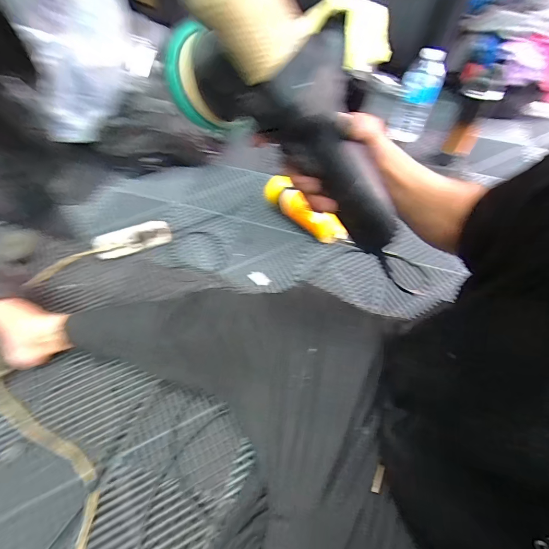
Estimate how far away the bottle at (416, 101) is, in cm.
94.1
